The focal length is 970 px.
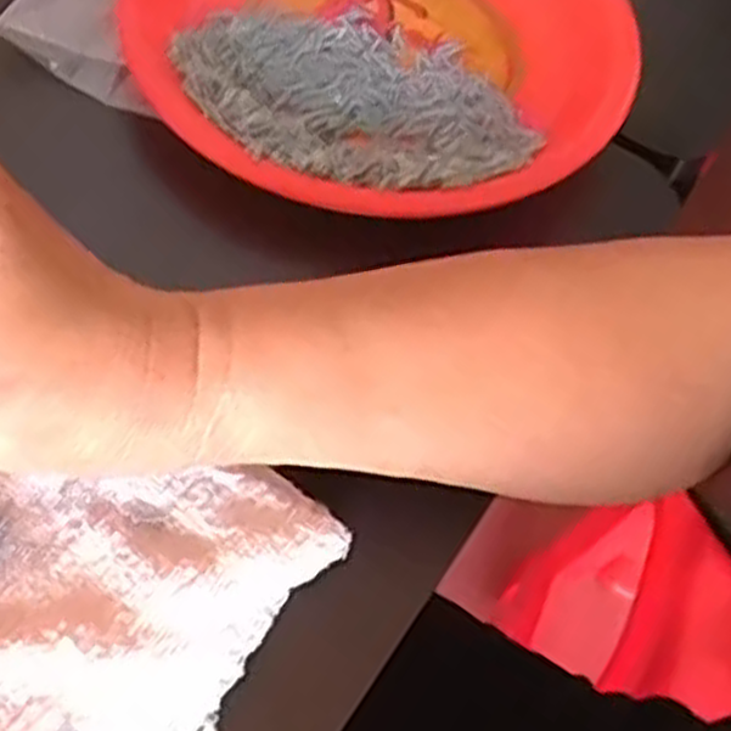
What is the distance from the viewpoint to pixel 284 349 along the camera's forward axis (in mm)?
249

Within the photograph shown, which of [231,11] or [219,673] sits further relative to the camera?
[231,11]

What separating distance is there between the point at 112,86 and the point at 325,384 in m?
0.23

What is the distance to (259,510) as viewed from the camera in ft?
0.98

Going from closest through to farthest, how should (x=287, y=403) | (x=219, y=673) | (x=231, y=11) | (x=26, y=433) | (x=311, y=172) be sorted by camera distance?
(x=26, y=433) < (x=287, y=403) < (x=219, y=673) < (x=311, y=172) < (x=231, y=11)

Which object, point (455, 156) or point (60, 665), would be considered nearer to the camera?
point (60, 665)

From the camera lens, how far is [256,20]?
44.2 centimetres

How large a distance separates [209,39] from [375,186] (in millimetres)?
113

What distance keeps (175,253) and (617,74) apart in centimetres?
20.8

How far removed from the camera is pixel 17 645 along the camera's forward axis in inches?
10.37

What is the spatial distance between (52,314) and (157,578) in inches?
4.05

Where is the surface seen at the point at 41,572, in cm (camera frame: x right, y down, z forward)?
(-9.4, 6.0, 28.3)

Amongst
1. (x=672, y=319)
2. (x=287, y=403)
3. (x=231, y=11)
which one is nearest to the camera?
(x=287, y=403)

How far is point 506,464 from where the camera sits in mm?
298

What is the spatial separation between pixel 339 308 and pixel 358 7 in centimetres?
24.7

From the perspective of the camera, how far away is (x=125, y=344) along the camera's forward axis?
0.22m

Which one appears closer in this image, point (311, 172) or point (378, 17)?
point (311, 172)

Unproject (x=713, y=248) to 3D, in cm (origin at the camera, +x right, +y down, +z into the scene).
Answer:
(11.7, -4.0, 33.2)

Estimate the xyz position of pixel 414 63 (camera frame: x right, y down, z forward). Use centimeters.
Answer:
(2.2, -13.9, 44.2)

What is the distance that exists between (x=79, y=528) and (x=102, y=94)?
213 mm

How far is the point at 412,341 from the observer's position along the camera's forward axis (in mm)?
271

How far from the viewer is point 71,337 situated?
0.683ft

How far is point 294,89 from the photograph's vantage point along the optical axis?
1.393 feet
